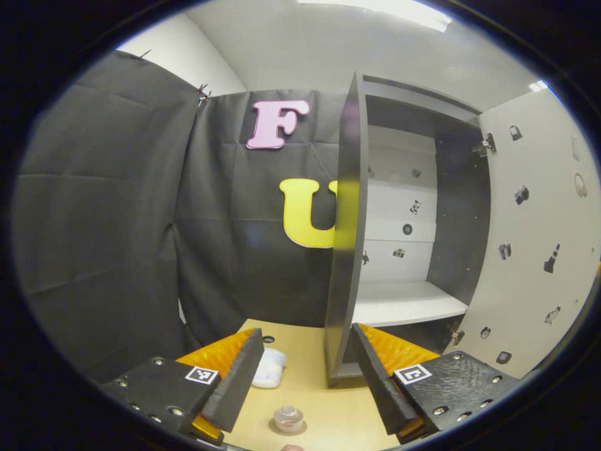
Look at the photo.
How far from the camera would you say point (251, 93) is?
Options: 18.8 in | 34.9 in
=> 34.9 in
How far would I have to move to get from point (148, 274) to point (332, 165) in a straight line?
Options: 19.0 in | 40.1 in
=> 40.1 in
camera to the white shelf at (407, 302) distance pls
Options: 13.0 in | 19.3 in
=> 19.3 in
